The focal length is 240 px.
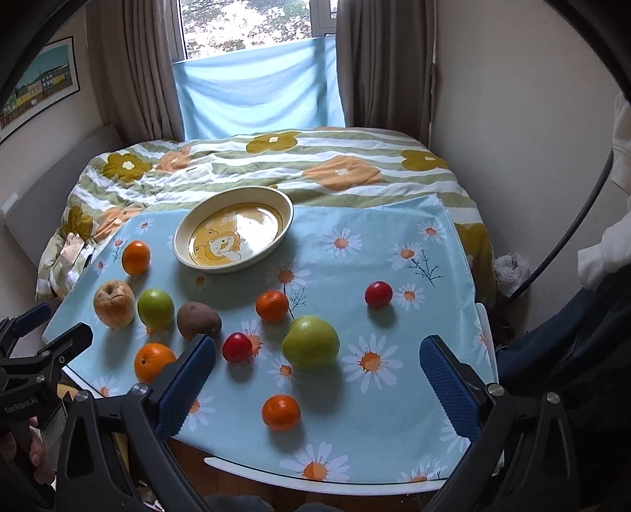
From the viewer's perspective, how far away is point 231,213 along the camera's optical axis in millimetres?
409

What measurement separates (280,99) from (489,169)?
50.21 inches

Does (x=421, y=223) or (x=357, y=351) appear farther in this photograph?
(x=421, y=223)

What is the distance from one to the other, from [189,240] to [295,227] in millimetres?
179

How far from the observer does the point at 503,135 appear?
0.593 metres

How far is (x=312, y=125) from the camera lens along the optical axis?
1419 millimetres

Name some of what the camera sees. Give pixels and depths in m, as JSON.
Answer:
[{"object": "small mandarin", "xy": [281, 412], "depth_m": 0.181}, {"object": "red plum", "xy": [237, 347], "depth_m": 0.231}, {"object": "green apple", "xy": [310, 341], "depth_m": 0.211}]

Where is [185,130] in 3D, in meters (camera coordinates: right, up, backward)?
(-0.954, 1.007, -1.361)

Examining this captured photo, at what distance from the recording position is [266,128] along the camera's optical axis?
4.624 feet

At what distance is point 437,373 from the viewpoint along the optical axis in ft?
0.303

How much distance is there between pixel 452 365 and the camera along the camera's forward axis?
0.268 ft

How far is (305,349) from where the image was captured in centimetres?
21.0

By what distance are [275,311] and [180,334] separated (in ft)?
0.438

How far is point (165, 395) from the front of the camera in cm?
6.4

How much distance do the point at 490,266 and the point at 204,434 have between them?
72.6 cm

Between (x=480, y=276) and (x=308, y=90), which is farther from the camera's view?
(x=308, y=90)

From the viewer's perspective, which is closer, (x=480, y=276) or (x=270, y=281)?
(x=270, y=281)

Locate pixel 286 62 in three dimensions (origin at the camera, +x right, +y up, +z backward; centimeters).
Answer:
(-18.1, 127.9, -107.6)
